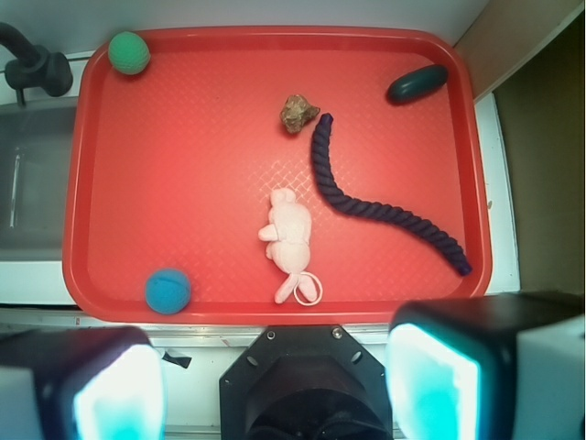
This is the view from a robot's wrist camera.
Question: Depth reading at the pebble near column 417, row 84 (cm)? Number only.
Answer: 29.4

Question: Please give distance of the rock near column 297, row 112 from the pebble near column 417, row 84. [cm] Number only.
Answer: 12.9

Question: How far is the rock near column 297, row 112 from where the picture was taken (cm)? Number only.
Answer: 27.9

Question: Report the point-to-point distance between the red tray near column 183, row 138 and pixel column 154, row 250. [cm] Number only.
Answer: 11.7

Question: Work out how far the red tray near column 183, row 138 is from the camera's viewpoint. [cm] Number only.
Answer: 30.8

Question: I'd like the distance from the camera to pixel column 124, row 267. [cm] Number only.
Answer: 29.6

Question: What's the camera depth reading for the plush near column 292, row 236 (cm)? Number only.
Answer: 26.3

